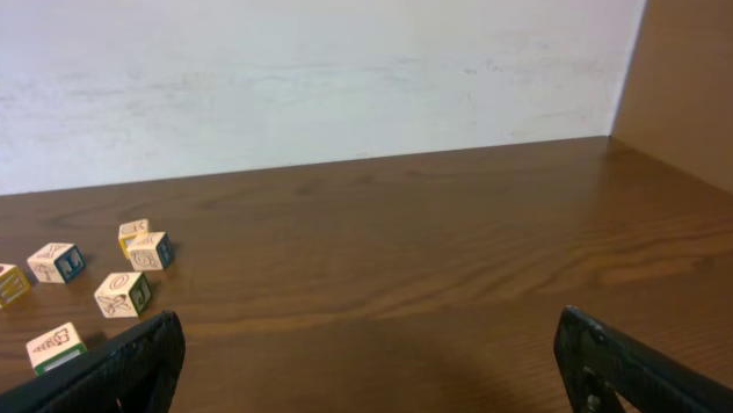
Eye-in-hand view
Report the depth value at the surface at (232,60). No need to be exact. Tell me briefly. Answer: About 51 centimeters.
which of the surface at (447,92) and the surface at (470,262) does the camera see from farther away
Tell me briefly. Answer: The farther one is the surface at (447,92).
camera to the surface at (558,127) distance pls
No need to be exact. Tell me briefly. Answer: Estimated at 66 centimeters.
How far are the surface at (683,312) and the surface at (40,218) from each other? No need to be exact. Tell me briefly. Answer: Around 73 centimeters.
If I'm looking through this camera, how far away is the surface at (40,218)? No need to be exact. Tell me briefly. Answer: That's 49 centimeters.
How far into the scene is the surface at (683,312), counting from the camera? No need to be exact. Tell me briefly. Answer: About 32 centimeters from the camera.
